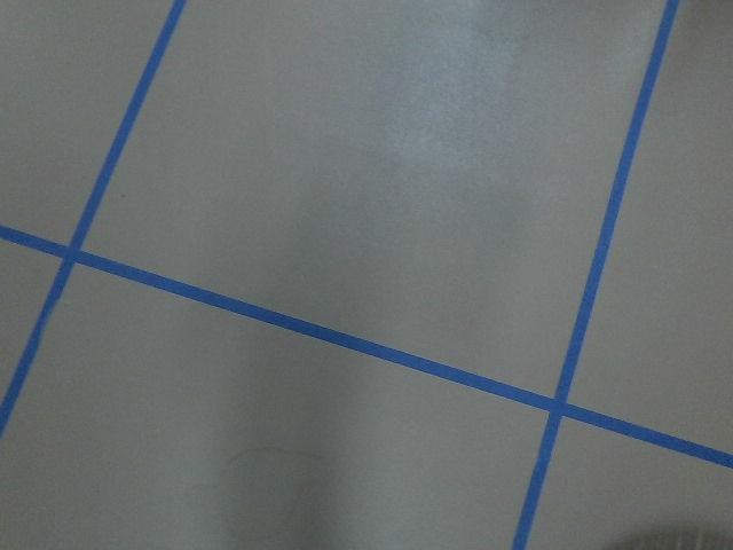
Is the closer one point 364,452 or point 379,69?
point 364,452

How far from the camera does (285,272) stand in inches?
16.45

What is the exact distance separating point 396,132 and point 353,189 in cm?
6.0

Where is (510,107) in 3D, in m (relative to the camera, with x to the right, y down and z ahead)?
(0.119, -0.138, 0.438)

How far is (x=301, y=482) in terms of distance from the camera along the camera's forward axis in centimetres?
39.8

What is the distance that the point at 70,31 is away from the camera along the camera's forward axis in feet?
1.449

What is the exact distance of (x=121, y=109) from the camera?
0.433m

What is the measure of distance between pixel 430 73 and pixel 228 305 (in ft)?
0.826

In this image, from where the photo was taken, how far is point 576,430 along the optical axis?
1.330ft

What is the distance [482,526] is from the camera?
396 mm

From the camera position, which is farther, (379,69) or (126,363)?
(379,69)

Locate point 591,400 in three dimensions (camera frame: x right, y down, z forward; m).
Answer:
(0.174, 0.098, 0.408)

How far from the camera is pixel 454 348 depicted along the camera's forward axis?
412 mm

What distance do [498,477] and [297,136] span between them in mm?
311

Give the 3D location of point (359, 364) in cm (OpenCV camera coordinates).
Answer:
(-0.6, 7.1, 41.0)

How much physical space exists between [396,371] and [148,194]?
0.799 feet

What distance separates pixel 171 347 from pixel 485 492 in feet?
0.866

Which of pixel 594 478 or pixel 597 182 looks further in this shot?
pixel 597 182

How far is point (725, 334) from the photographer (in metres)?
0.416

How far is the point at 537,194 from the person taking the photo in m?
0.429

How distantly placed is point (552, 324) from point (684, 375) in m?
0.109
